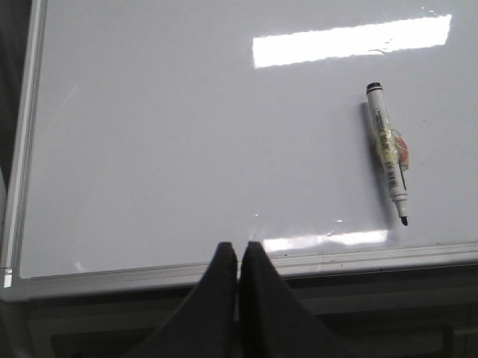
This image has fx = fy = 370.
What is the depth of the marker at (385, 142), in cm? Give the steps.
Physical size: about 13.5 cm
Endpoints: (374, 83), (402, 223)
Size in pixels = sqrt((402 - 374)^2 + (223 - 83)^2) = 143 px
Depth = focal length * physical size / size in pixels = 370 * 13.5 / 143 = 34.9 cm
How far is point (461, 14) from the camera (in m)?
0.411
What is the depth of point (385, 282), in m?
0.338
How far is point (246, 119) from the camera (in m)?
0.378
